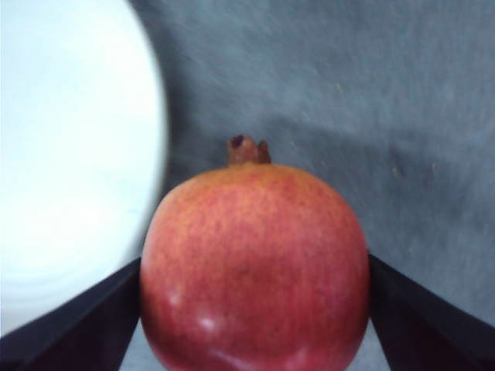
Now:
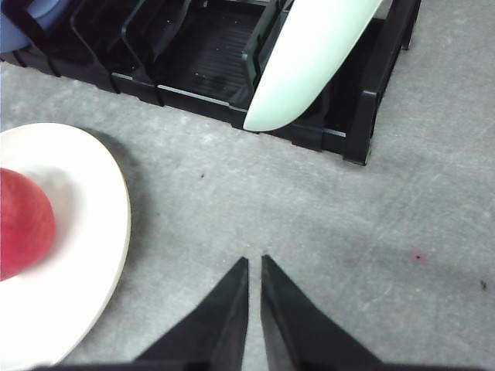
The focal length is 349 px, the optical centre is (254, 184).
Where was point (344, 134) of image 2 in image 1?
out of view
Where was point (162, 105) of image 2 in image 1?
out of view
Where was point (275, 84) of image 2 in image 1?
out of view
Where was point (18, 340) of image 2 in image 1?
[54, 250]
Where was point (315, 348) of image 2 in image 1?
on the gripper
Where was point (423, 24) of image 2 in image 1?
out of view
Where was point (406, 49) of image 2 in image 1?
out of view
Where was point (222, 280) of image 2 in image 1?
on the gripper
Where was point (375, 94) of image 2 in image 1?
out of view
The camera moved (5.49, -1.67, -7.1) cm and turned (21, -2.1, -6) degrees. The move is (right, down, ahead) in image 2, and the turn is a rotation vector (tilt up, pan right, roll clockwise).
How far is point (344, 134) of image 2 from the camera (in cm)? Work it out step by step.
Match in image 1: out of view, so can't triangulate
Estimated depth ≈ 23.6 cm
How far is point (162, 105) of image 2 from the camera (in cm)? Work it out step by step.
Match in image 1: out of view, so can't triangulate
Estimated depth ≈ 30.3 cm
